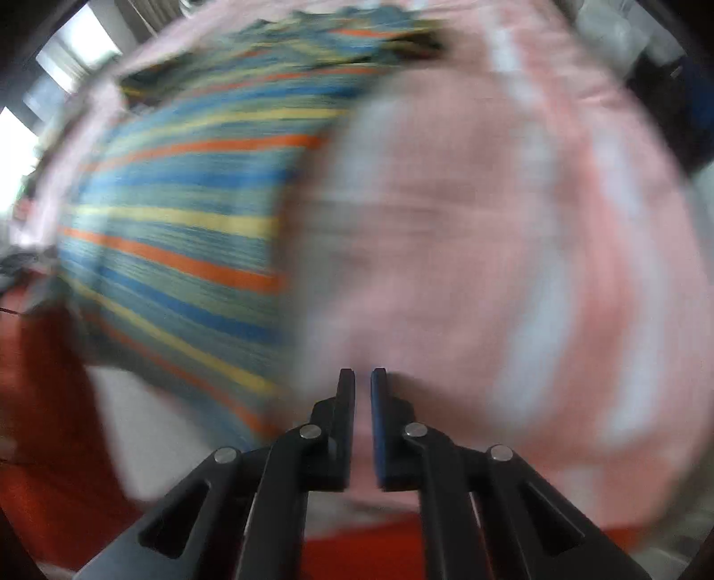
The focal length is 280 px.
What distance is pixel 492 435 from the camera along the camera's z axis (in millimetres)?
117

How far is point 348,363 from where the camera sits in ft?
0.424

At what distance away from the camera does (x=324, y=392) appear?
131mm

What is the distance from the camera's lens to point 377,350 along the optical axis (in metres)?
0.127

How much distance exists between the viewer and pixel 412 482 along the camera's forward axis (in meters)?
0.064

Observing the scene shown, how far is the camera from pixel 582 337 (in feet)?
0.352

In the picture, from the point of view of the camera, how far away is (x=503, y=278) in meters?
0.118

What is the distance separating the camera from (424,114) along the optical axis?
0.136 metres
